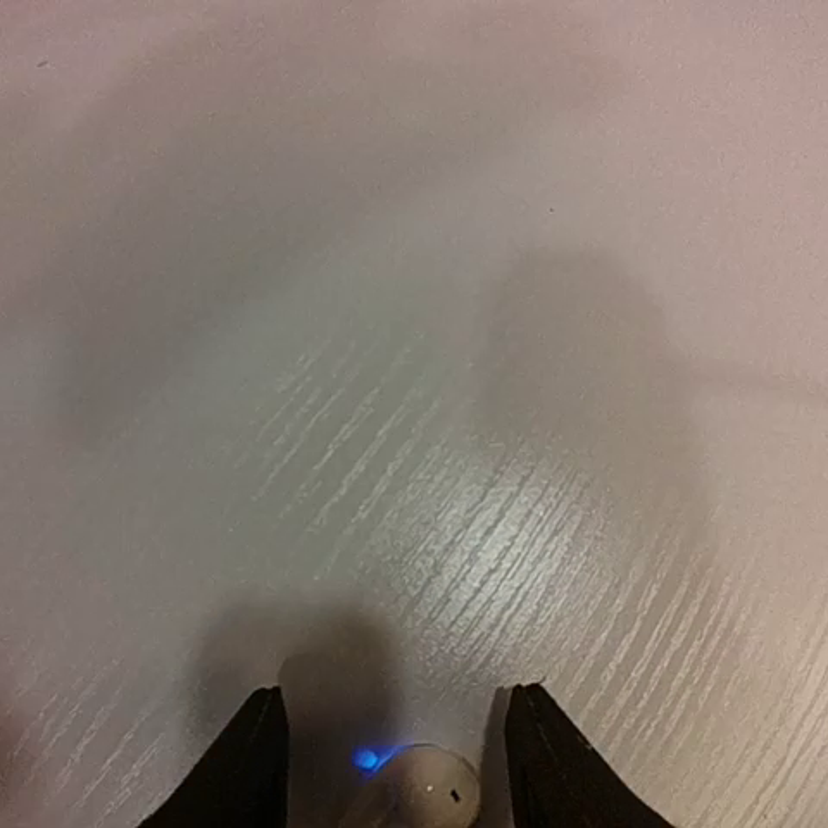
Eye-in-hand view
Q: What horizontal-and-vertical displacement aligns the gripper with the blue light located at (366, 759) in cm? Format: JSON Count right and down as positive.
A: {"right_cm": -0.5, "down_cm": 0.9}
